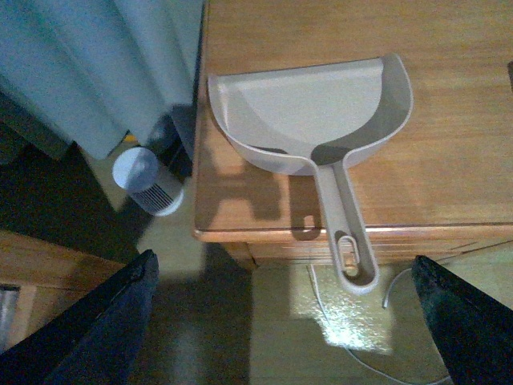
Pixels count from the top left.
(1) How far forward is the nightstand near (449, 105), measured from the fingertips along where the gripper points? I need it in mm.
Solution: 311 millimetres
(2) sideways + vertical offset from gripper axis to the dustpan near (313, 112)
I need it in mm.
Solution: right 63 millimetres; down 39 millimetres
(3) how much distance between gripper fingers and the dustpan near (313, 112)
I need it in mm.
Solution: 327 millimetres
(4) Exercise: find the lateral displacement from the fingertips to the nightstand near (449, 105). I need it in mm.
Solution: right 226 millimetres
